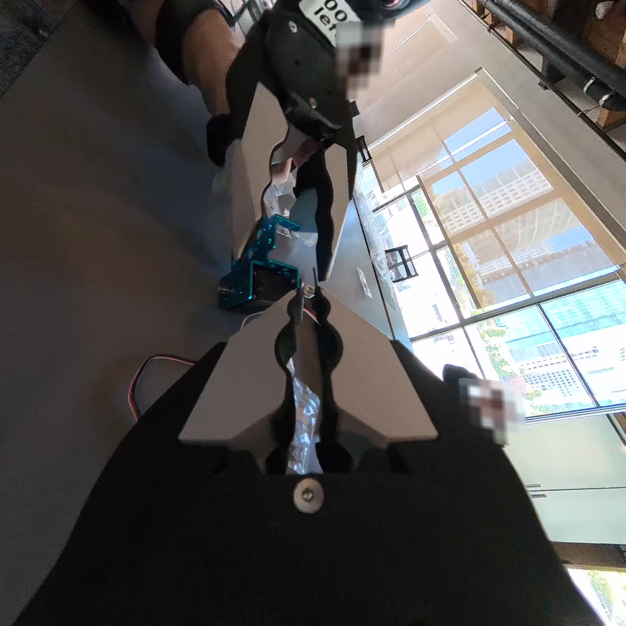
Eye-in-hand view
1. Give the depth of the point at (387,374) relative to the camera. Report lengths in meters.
About 0.082 meters from the camera.
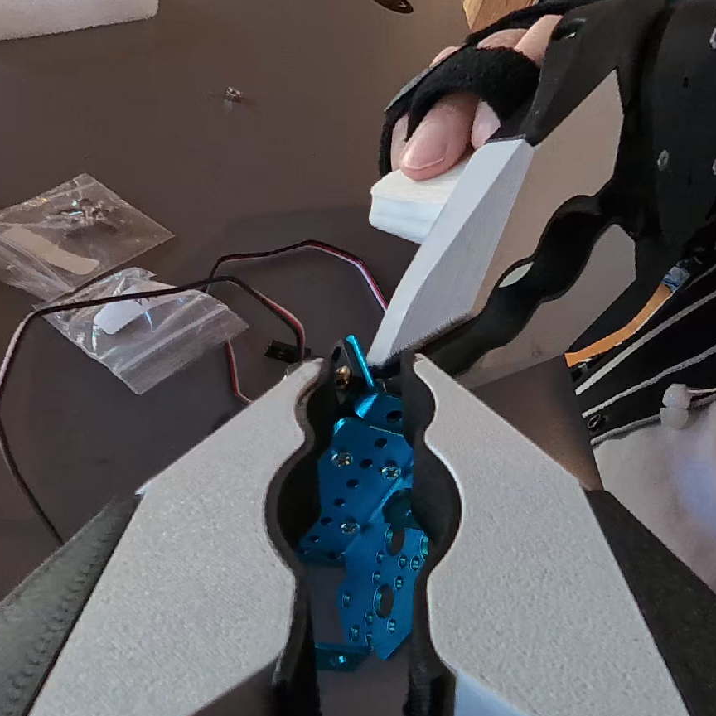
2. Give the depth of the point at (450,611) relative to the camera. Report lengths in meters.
About 0.074 meters from the camera.
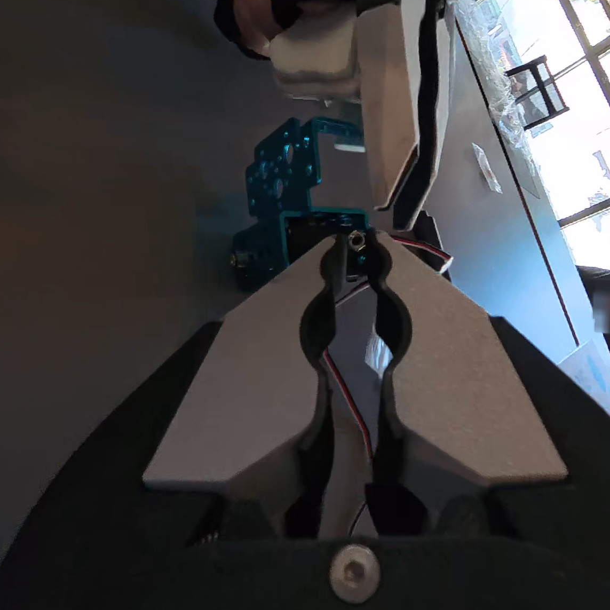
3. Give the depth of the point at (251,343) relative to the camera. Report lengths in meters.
About 0.093 meters from the camera.
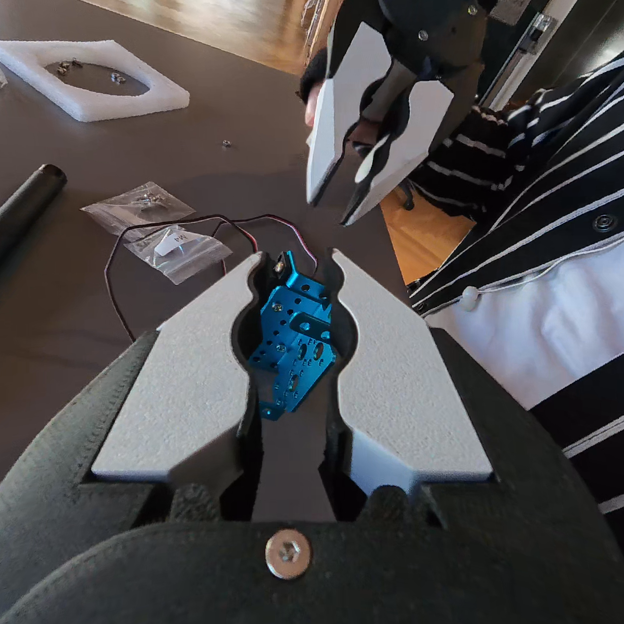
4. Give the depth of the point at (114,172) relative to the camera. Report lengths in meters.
About 0.265 meters from the camera.
